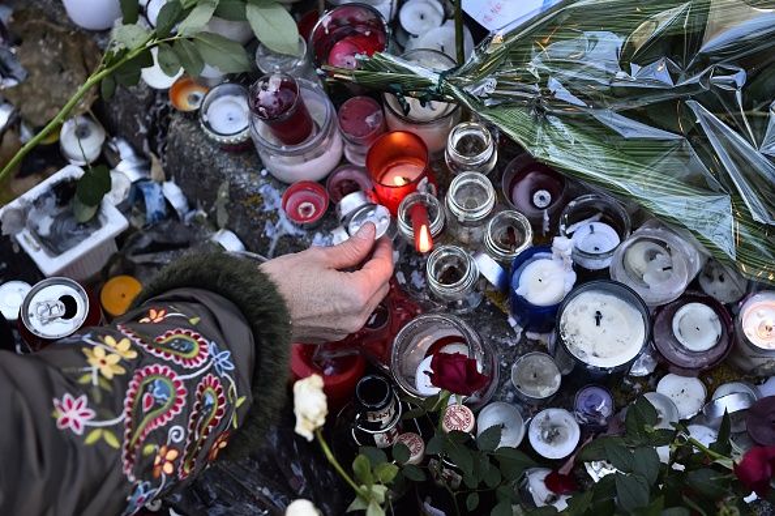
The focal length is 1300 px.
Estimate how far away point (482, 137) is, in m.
1.045
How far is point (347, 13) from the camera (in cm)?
109.9
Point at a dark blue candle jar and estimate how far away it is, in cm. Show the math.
Location: (538, 289)
Edges: (532, 331), (542, 246)
Span in the image = sqrt((542 - 532)^2 + (331 - 246)^2) = 86 px
Real span: about 6.6 cm
Distance = focal length * real span / span in the image = 1300 * 6.6 / 86 = 99.8 cm
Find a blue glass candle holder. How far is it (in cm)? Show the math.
Location: (521, 303)
Edges: (525, 250), (535, 331)
Span in the image = sqrt((535 - 525)^2 + (331 - 250)^2) = 82 px
Real span: about 6.3 cm
Distance = focal length * real span / span in the image = 1300 * 6.3 / 82 = 99.9 cm
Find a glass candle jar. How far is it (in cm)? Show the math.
Location: (433, 342)
Edges: (393, 348), (497, 363)
Span in the image = sqrt((497 - 393)^2 + (363 - 348)^2) = 105 px
Real span: about 8.2 cm
Distance = focal length * real span / span in the image = 1300 * 8.2 / 105 = 101.5 cm
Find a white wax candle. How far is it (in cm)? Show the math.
Location: (602, 329)
Edges: (561, 315), (642, 344)
Span in the image = sqrt((642 - 561)^2 + (344 - 315)^2) = 86 px
Real span: about 6.3 cm
Distance = focal length * real span / span in the image = 1300 * 6.3 / 86 = 95.2 cm
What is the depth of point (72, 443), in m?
0.761
